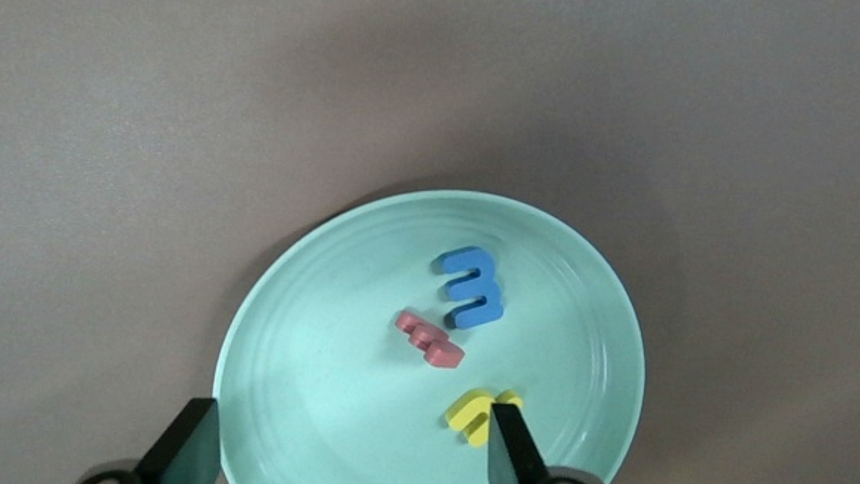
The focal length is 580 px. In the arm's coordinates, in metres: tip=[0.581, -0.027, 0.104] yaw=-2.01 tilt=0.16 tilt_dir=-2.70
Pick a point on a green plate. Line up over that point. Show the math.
Green plate: at (342, 307)
Going straight down, the gripper lands at: (340, 314)
Error right in the picture ≈ 0.001 m
Error up in the picture ≈ 0.004 m
Picture right, in the arm's axes = (cos(yaw), sin(yaw)) = (cos(-2.01), sin(-2.01)) = (-0.425, -0.905)
Picture up, in the arm's axes = (-sin(yaw), cos(yaw)) = (0.905, -0.425)
Move = error right · picture right + error up · picture up = 0.001 · (-0.425, -0.905) + 0.004 · (0.905, -0.425) = (0.003, -0.003) m
Goal = tip + move = (0.581, -0.027) + (0.003, -0.003) = (0.584, -0.030) m
Length of the move = √(0.003² + (-0.003)²) = 0.004 m
Lined up before the move (within 0.02 m)? 0.004 < 0.02, so yes
